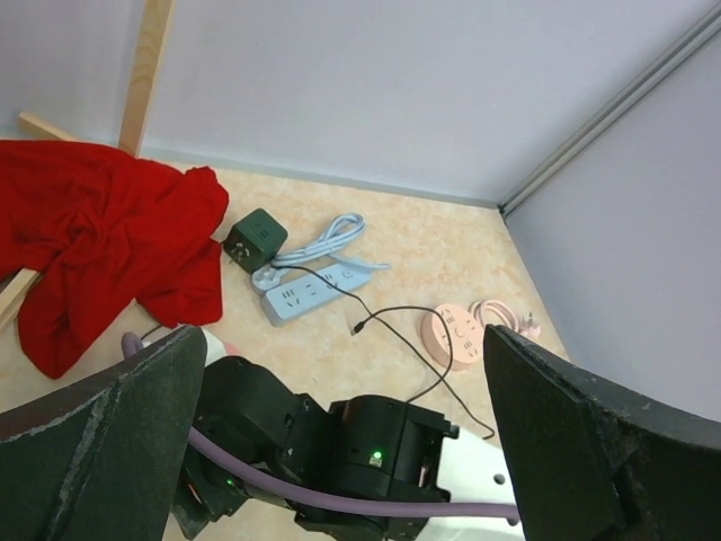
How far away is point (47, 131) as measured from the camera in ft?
1.94

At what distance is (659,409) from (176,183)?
0.62 meters

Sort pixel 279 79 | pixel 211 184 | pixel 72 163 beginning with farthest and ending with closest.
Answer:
pixel 279 79 > pixel 211 184 > pixel 72 163

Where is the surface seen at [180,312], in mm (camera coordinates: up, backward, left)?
(-49, -552, 207)

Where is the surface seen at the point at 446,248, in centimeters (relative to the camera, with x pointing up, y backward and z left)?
(4.0, -89.6, -15.6)

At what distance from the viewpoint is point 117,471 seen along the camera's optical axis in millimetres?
89

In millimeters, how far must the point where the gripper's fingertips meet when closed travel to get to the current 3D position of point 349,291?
552

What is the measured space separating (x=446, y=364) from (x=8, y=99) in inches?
26.70

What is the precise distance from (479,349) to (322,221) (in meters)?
0.32

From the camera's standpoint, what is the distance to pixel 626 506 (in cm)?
7.6

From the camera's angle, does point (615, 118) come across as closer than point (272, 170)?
No

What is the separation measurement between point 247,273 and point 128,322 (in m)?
0.17

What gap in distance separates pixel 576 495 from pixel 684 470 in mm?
32

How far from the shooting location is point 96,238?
50.1cm

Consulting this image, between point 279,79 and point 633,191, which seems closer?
point 279,79

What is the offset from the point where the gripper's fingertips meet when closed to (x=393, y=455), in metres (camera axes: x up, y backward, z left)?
(-0.090, -0.139, -0.025)

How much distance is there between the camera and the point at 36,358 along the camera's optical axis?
1.528ft

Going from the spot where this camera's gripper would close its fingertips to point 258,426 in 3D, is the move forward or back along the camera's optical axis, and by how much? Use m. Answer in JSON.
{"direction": "forward", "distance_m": 0.136}

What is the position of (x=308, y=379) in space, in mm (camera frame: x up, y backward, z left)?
(-137, -613, 67)

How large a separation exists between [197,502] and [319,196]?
20.38 inches

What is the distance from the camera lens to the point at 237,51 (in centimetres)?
61.5

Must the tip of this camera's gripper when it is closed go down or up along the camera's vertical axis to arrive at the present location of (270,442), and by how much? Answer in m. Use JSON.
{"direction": "down", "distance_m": 0.085}

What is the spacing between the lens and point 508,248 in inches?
39.23

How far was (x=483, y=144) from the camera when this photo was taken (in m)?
0.92

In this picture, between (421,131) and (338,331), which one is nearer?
(338,331)

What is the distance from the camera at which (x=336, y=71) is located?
0.69m

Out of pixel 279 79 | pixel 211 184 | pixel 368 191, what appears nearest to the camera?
pixel 211 184
